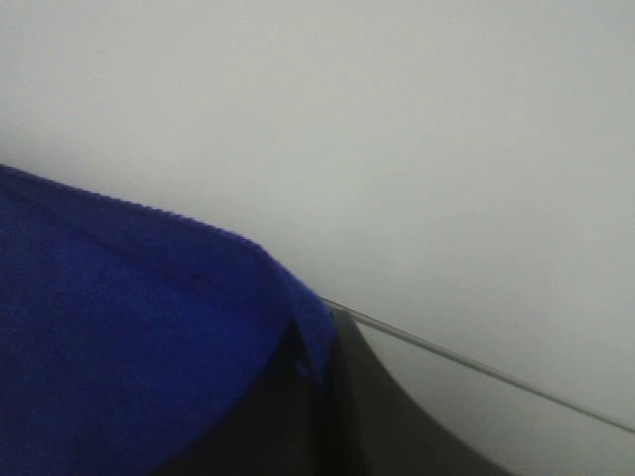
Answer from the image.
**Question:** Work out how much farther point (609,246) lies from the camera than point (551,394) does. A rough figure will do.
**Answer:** around 3 cm

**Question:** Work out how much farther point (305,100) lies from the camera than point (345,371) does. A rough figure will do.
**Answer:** around 13 cm

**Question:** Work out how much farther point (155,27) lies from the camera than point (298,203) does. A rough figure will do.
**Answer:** around 3 cm

